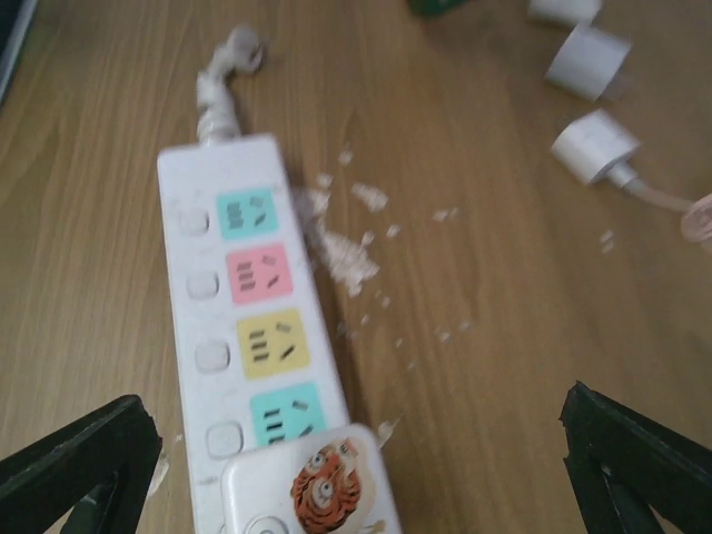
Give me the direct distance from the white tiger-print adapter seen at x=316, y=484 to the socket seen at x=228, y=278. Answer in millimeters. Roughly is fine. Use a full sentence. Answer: As the crow flies, the white tiger-print adapter seen at x=316, y=484 to the socket seen at x=228, y=278 is 131 millimeters.
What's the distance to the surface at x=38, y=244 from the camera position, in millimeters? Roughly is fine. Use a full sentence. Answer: Measured from the camera, the surface at x=38, y=244 is 276 millimeters away.
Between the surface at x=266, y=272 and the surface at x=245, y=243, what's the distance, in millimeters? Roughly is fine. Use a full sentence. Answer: From the surface at x=266, y=272 to the surface at x=245, y=243 it is 23 millimeters.
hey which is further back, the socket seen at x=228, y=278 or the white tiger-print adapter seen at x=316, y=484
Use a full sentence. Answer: Depth comparison of the socket seen at x=228, y=278 and the white tiger-print adapter seen at x=316, y=484: the farther is the socket.
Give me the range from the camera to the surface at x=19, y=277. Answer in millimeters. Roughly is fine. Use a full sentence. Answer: The range from the camera to the surface at x=19, y=277 is 265 millimeters.
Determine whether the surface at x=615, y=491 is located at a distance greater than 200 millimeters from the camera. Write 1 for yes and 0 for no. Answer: 0
